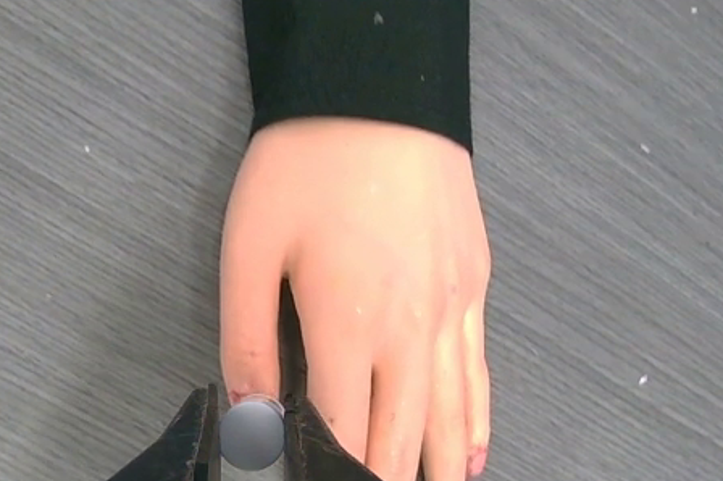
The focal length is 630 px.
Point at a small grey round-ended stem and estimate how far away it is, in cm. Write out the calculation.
Position in the image: (254, 425)
Opposite edges: (251, 396), (251, 470)
Apparent size = 470 − 396 = 74 px
Physical size ≈ 1.7 cm
Distance = focal length × physical size / apparent size = 630 × 1.7 / 74 = 14.5 cm
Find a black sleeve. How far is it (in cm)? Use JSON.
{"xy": [354, 31], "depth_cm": 17.2}
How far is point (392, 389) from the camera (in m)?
0.182
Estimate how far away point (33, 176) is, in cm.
19.7
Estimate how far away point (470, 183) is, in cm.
19.4
